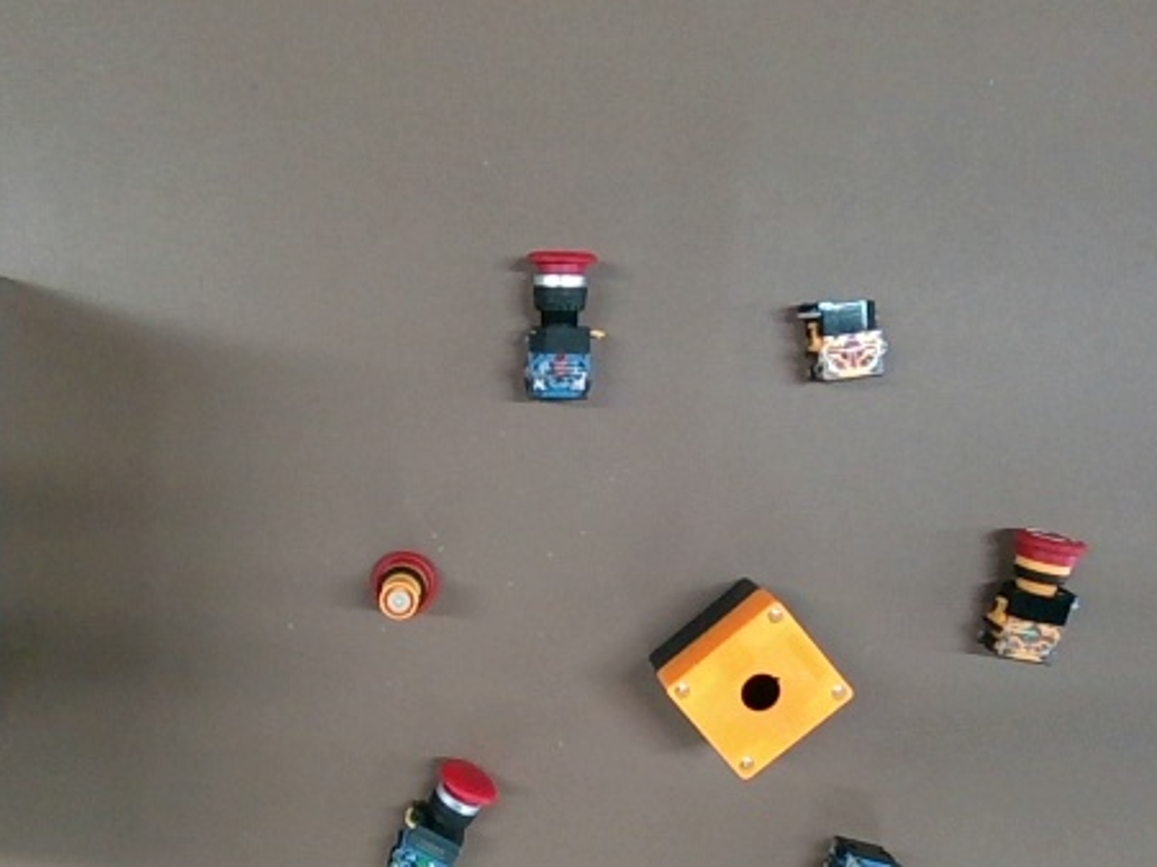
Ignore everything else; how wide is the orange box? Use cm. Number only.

7.6

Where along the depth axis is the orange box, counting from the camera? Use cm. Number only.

53.8

